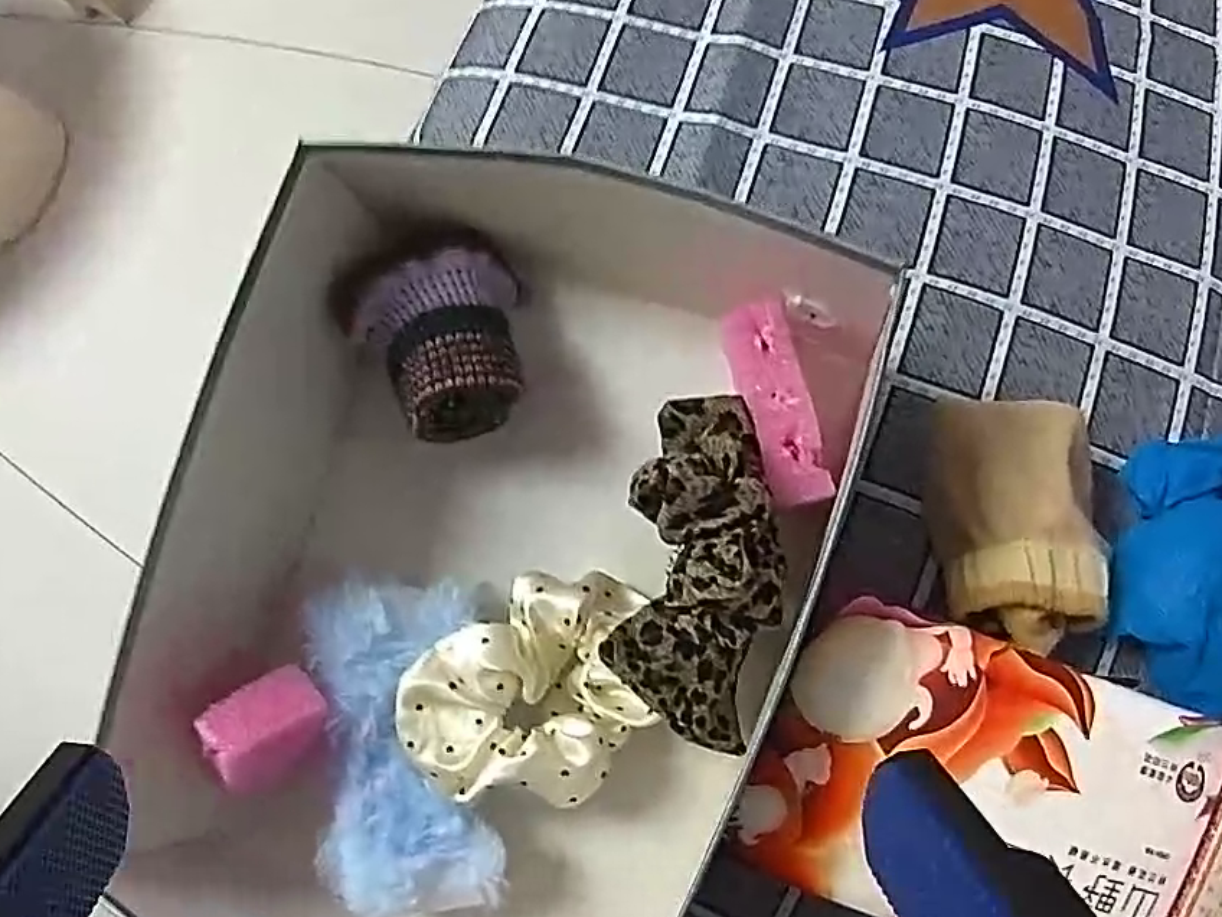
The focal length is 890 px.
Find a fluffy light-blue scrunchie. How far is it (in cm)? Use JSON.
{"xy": [388, 767], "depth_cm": 31.2}
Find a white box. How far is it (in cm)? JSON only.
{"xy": [222, 436], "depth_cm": 29.9}
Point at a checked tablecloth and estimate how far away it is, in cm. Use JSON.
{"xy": [1202, 118], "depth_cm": 26.2}
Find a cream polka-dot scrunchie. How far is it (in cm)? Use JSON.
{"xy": [525, 688], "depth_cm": 30.0}
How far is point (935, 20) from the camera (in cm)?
31.0
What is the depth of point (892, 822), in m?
0.096
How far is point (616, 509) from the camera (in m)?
0.332
